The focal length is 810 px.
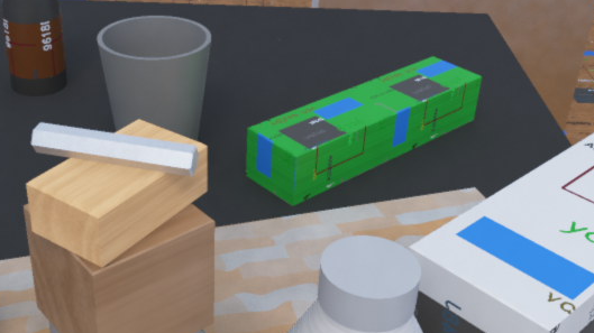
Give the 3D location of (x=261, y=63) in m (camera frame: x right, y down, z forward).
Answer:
(-0.031, -0.089, 0.690)

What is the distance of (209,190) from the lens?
0.519m

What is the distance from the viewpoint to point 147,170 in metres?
0.229

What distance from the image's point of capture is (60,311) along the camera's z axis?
248 mm

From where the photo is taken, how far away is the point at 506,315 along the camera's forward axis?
29.3 centimetres

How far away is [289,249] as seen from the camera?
468 millimetres

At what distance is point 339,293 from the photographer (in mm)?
236

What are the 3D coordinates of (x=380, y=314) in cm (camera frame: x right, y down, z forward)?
(2.4, 4.3, 23.6)

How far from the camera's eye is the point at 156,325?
0.245 meters

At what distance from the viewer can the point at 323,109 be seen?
0.542 m

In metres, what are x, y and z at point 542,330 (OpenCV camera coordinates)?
(0.084, 0.056, 0.283)

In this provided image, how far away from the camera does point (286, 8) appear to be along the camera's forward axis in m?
0.806
